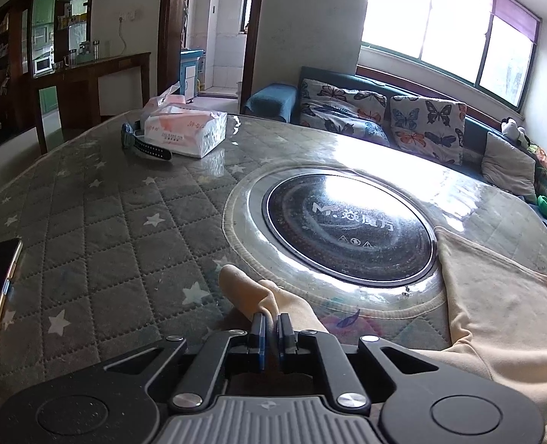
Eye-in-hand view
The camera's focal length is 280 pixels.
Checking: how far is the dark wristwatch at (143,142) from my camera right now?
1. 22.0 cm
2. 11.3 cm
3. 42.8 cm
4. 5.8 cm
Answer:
3
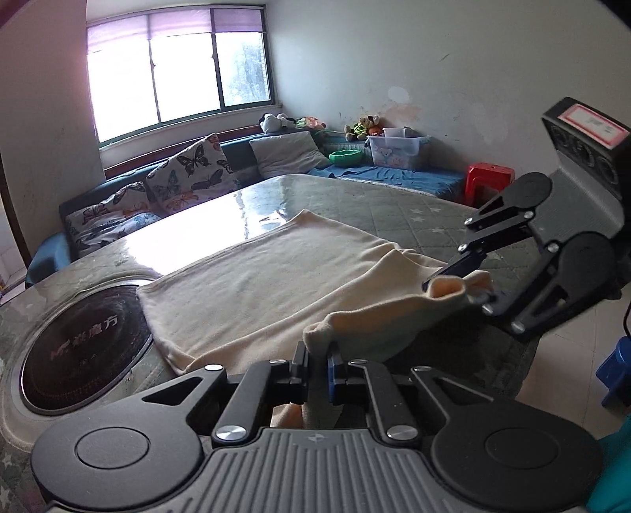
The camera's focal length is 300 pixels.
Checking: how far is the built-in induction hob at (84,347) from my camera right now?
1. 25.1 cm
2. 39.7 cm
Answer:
1
